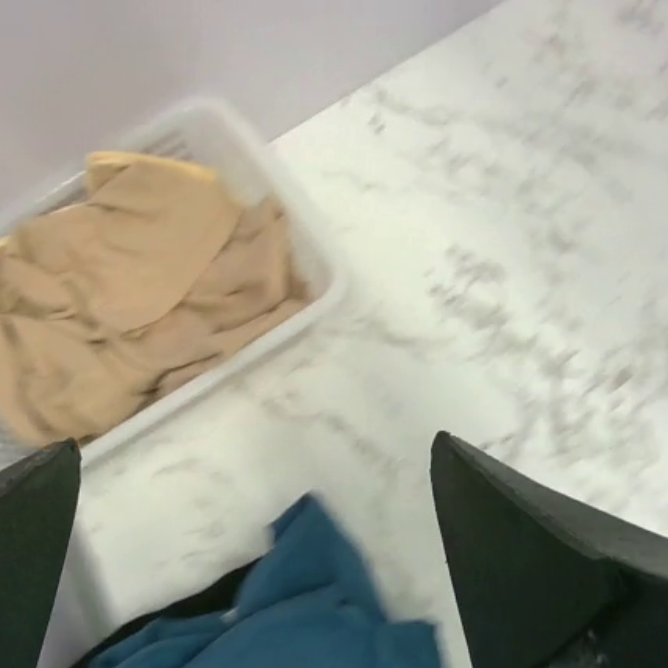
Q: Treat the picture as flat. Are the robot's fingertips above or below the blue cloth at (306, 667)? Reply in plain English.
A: The robot's fingertips appear above the blue cloth at (306, 667) in the picture.
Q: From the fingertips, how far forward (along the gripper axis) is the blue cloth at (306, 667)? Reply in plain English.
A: About 1.1 inches.
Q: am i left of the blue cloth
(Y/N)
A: Y
